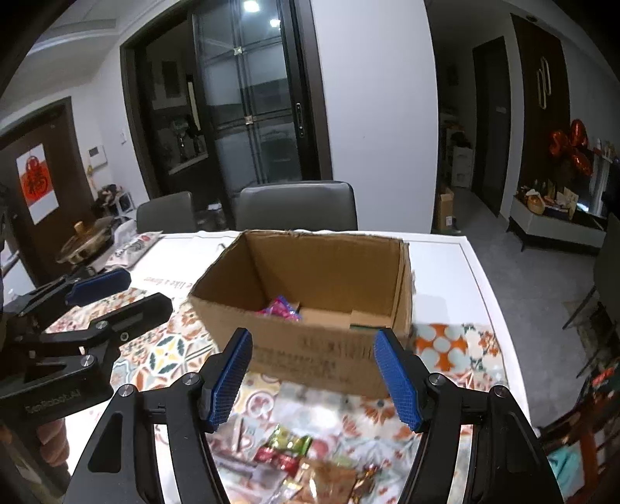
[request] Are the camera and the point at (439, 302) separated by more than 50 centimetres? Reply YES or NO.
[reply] NO
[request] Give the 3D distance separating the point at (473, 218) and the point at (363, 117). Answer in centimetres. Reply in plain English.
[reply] Around 179.1 centimetres, point to point.
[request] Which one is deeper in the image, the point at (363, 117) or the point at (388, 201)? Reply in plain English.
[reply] The point at (388, 201) lies farther out.
